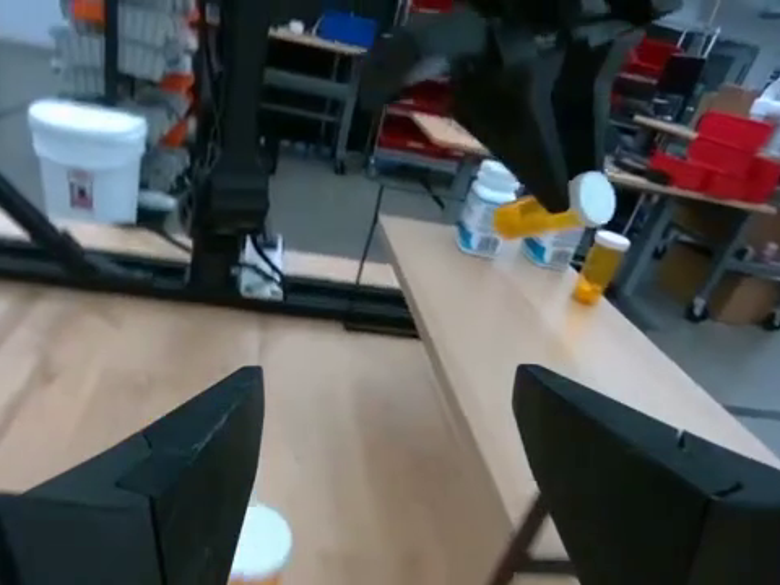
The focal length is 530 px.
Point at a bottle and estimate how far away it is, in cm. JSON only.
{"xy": [524, 220], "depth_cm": 29.0}
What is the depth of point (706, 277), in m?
3.136
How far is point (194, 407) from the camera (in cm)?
8.3
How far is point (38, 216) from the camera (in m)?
0.542
